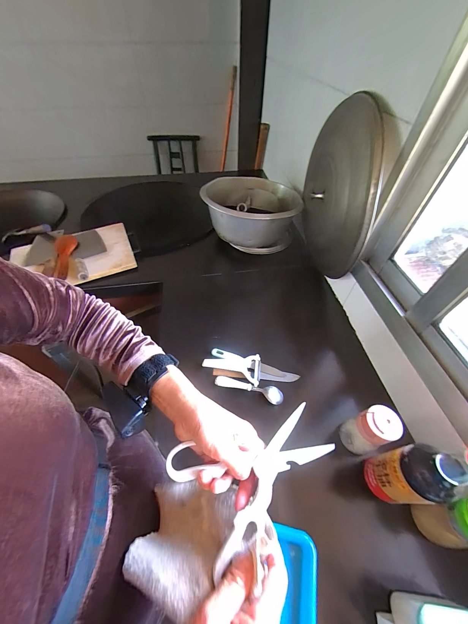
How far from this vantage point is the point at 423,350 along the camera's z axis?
1.750 ft

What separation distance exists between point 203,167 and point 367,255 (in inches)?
61.84

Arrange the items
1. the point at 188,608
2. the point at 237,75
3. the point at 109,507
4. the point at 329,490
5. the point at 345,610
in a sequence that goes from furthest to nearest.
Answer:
the point at 237,75 → the point at 329,490 → the point at 345,610 → the point at 109,507 → the point at 188,608

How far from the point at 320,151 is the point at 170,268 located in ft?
2.056

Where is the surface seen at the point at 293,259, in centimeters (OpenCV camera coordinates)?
(20.8, -18.4, 84.0)

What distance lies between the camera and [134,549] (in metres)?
0.256

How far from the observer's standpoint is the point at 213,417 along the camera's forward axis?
0.273 m

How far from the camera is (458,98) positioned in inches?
14.57

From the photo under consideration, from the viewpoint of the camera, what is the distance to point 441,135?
1.341ft

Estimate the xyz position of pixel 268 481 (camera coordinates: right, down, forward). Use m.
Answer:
(0.039, 0.190, 0.267)

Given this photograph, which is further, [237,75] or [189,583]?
[237,75]

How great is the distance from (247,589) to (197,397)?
167 mm

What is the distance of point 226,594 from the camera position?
197 millimetres

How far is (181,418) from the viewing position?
0.273 m

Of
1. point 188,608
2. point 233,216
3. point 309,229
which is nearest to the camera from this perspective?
point 188,608

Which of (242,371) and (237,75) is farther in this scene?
(237,75)

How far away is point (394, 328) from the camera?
582 millimetres

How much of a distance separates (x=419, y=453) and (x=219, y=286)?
674mm

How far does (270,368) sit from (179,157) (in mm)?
1744

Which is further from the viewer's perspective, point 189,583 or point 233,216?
point 233,216

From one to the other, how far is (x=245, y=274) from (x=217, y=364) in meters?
0.387

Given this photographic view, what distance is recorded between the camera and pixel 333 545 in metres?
0.491

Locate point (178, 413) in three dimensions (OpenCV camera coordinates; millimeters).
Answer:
(-65, 118, 277)
